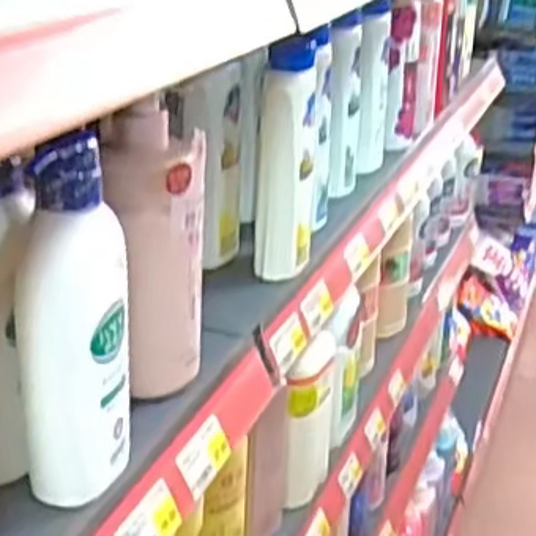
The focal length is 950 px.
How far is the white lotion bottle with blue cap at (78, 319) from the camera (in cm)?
51.4
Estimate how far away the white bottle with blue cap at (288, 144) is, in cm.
82.1
